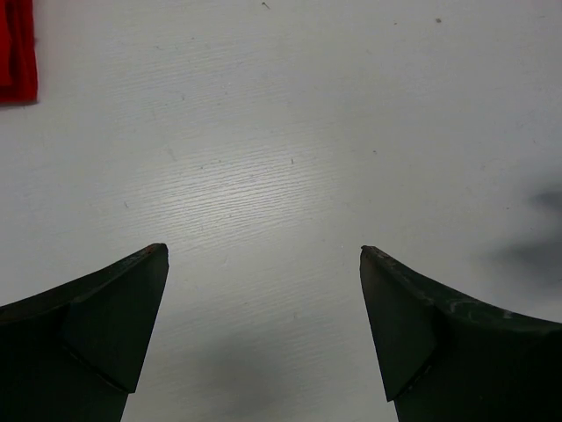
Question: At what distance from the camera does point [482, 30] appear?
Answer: About 410 mm

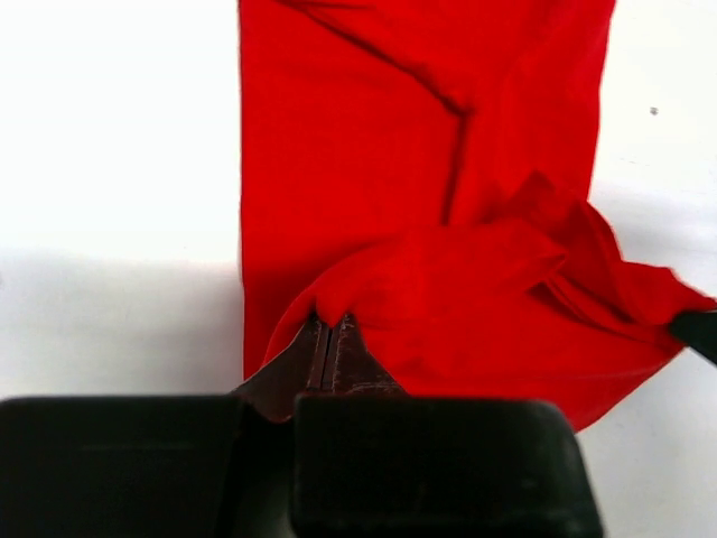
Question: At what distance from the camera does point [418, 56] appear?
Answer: About 238 mm

